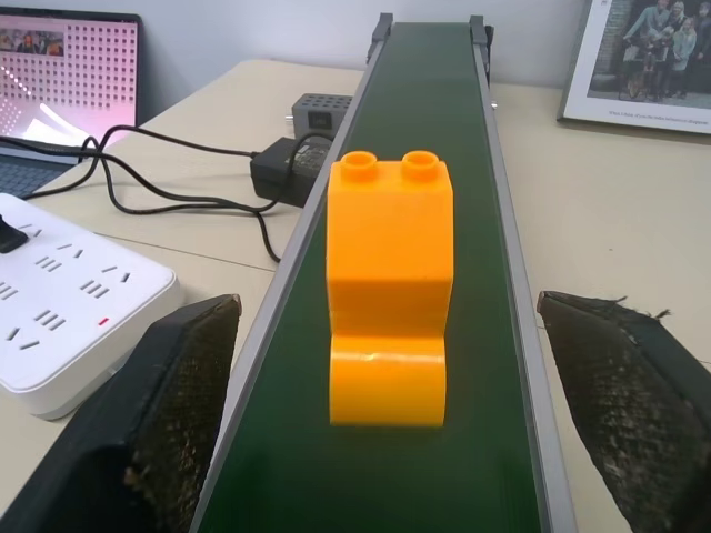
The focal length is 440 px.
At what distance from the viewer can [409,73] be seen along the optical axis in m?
0.377

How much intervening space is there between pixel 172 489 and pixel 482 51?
0.480 metres

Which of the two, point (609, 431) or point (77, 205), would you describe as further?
point (77, 205)

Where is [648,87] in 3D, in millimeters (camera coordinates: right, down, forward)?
(289, -179, 427)

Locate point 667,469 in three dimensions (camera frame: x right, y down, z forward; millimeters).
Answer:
(44, 29, 62)

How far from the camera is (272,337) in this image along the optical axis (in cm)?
15.3

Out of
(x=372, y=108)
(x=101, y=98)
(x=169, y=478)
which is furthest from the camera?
(x=101, y=98)

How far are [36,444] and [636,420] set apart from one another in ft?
0.790

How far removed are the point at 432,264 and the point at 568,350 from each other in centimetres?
3.4

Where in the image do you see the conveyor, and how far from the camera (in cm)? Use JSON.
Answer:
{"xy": [467, 132], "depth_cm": 27.7}

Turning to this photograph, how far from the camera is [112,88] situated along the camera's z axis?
0.842 meters

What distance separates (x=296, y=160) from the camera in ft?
1.130

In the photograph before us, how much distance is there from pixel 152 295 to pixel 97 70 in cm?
82.1

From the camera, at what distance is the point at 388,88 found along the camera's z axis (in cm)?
34.9

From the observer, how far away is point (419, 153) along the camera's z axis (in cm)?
10.4

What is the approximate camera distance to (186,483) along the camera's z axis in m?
0.068

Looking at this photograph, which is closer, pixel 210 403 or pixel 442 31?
pixel 210 403

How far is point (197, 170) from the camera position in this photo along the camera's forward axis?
15.97 inches
